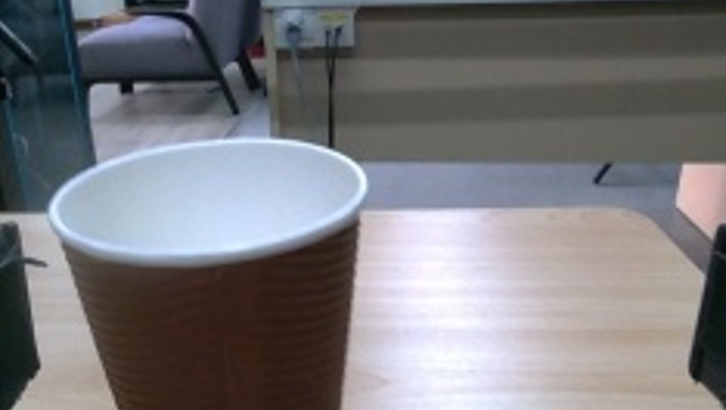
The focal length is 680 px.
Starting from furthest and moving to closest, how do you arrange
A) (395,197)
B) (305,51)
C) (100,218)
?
(395,197)
(305,51)
(100,218)

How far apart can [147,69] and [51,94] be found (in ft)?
4.694

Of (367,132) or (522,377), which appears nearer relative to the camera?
(522,377)

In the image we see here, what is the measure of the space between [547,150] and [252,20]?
2.306 metres

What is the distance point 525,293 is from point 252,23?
3316 mm

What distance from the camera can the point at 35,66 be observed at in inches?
63.05

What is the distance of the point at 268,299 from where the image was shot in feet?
0.521

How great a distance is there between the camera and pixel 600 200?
214.5 centimetres

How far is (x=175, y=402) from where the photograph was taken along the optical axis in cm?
17.1

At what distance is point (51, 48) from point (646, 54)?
56.64 inches

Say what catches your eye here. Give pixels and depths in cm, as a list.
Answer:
- cup (212, 330): 15.8 cm

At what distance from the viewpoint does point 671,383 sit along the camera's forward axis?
0.935ft

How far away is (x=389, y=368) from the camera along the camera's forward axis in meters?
0.293

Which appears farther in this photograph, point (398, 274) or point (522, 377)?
point (398, 274)

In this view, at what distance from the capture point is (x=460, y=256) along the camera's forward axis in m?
0.391

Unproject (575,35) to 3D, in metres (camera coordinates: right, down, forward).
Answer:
(0.429, -0.345, 1.415)

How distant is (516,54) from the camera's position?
143.4 centimetres

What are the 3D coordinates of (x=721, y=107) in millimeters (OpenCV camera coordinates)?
(741, -204, 1467)
